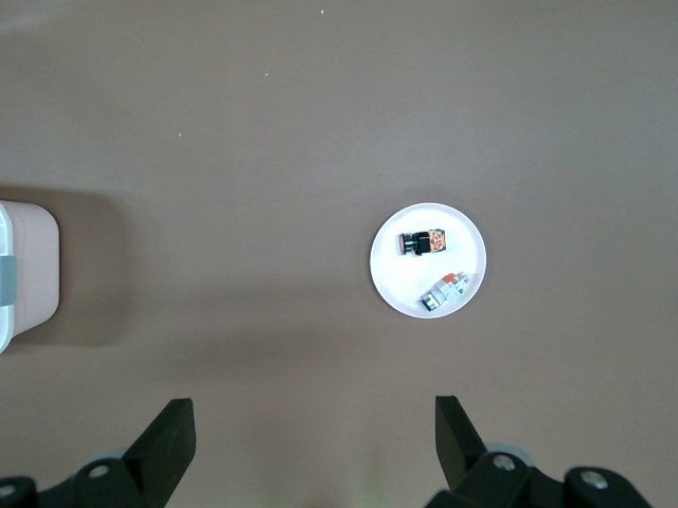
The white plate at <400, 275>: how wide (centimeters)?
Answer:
18.5 centimeters, roughly.
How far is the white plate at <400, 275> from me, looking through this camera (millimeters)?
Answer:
Looks like 665 millimeters.
